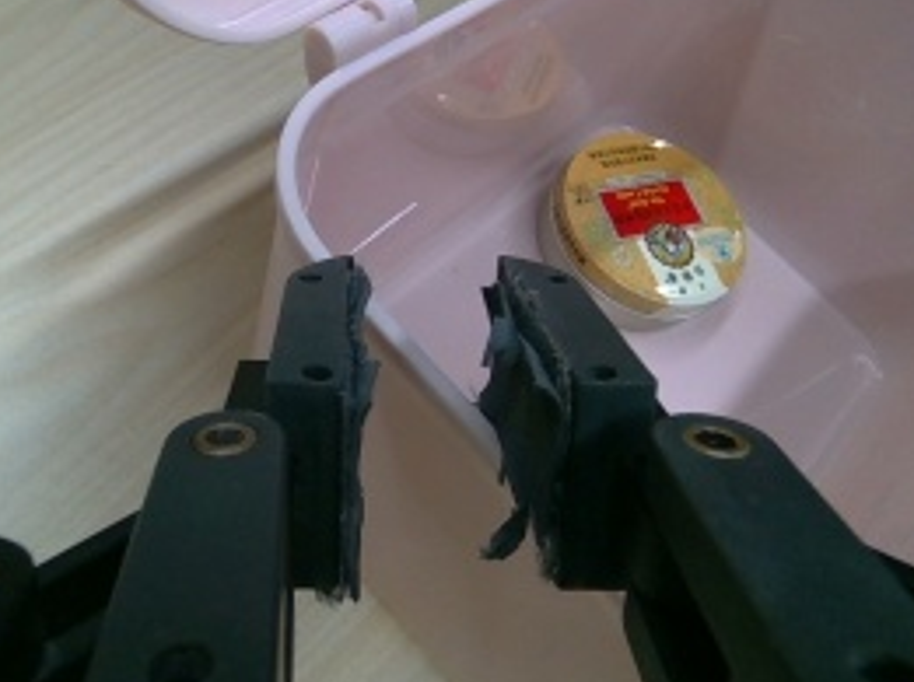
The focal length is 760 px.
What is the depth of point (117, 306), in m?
0.231
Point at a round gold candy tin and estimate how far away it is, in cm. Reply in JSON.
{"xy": [639, 225], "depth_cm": 24.8}
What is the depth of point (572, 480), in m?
0.079
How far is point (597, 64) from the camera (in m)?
0.231
